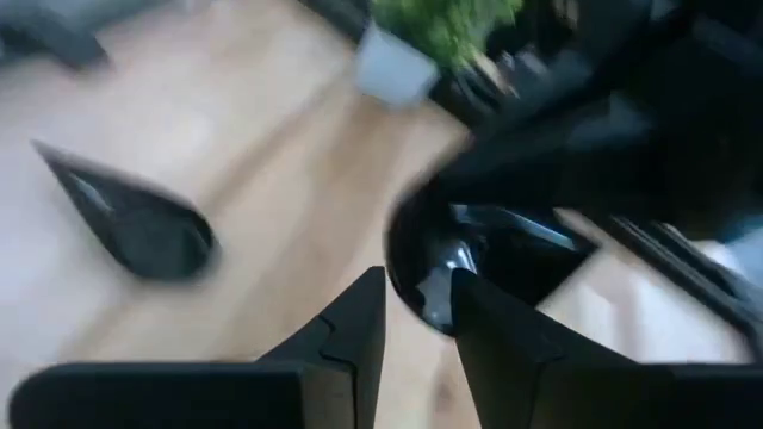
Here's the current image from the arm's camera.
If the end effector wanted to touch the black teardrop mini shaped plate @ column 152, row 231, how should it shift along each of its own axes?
5.5 inches to the left / 1.0 inches down / 4.0 inches forward
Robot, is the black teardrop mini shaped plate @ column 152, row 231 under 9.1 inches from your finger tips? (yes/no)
yes
